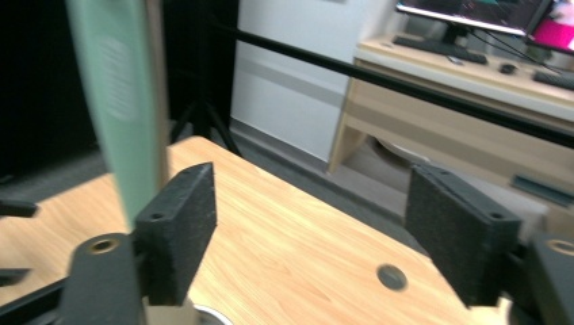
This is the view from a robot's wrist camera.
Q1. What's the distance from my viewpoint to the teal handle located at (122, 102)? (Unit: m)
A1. Around 0.087 metres.

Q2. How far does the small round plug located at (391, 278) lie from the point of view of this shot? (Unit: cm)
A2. Around 47.8 centimetres.

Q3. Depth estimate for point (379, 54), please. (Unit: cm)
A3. Around 130.5 centimetres.

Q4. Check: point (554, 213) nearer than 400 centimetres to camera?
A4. Yes.

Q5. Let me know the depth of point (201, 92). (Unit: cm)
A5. Around 150.8 centimetres.

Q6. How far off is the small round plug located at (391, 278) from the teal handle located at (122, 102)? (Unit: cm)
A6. Around 49.5 centimetres.

